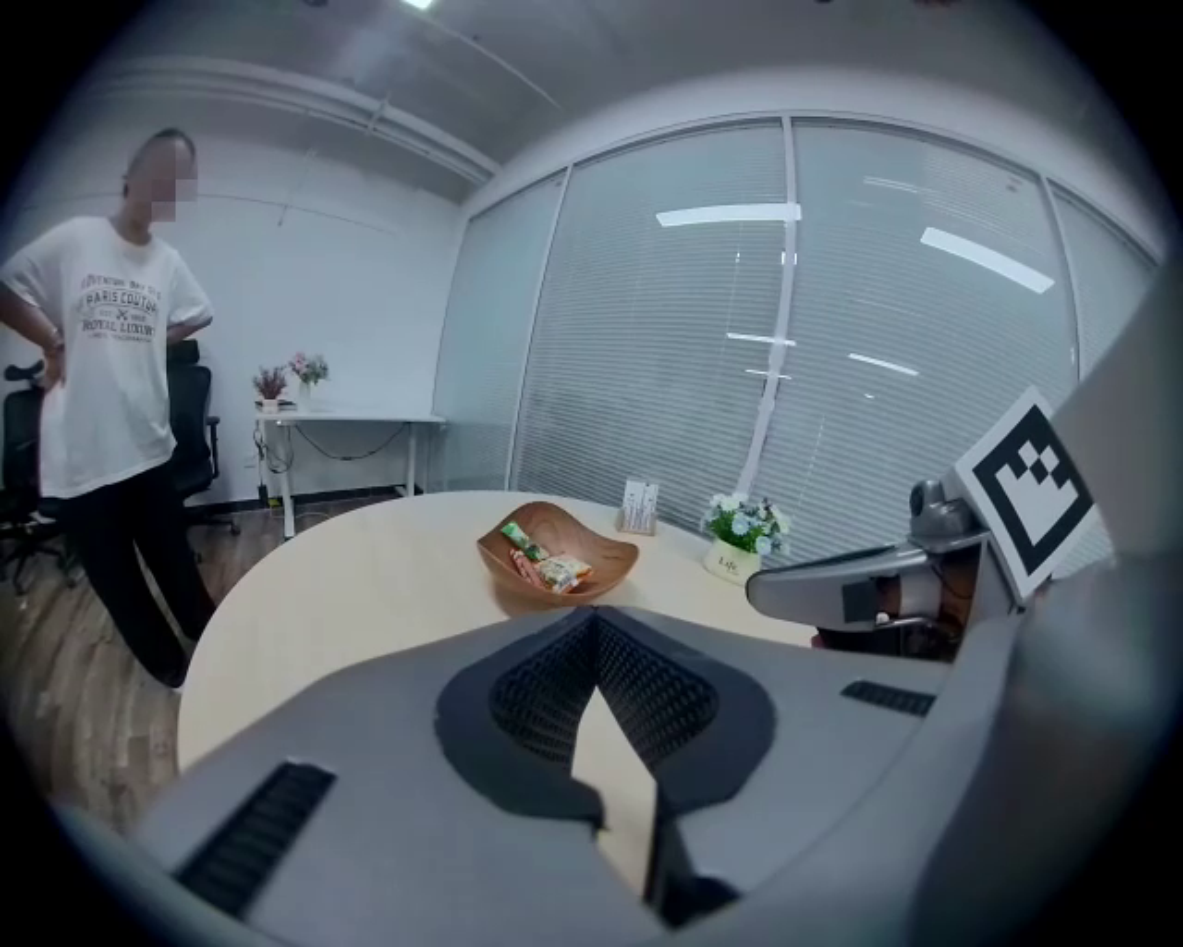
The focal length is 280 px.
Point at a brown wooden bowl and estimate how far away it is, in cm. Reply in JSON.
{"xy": [548, 524], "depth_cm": 52.3}
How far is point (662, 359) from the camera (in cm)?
93.6
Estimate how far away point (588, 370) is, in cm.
112.3
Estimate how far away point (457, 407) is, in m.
1.751
